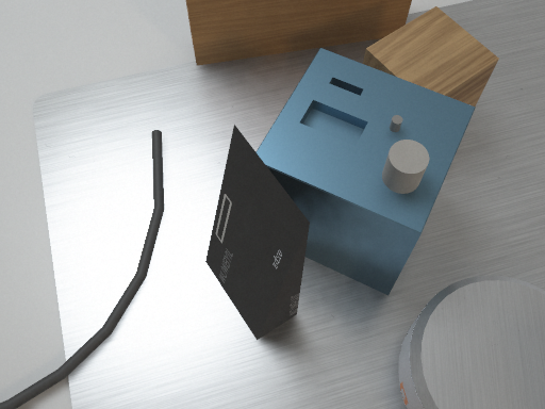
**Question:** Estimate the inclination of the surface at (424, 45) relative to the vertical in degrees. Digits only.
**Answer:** 90

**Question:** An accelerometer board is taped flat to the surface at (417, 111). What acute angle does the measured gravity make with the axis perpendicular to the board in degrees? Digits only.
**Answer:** 0

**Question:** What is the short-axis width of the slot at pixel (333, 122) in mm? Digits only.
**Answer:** 15

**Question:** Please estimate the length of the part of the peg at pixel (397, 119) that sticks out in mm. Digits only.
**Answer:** 6

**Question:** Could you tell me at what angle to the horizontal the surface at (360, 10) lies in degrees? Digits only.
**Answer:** 90

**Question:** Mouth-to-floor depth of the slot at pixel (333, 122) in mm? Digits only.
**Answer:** 6

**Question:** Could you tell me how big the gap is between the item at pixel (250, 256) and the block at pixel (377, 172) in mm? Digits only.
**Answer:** 7

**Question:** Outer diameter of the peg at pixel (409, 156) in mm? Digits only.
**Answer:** 16

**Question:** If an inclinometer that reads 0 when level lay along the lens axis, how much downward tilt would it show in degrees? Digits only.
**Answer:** 62

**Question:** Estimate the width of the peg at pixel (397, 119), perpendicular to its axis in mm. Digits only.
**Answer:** 5

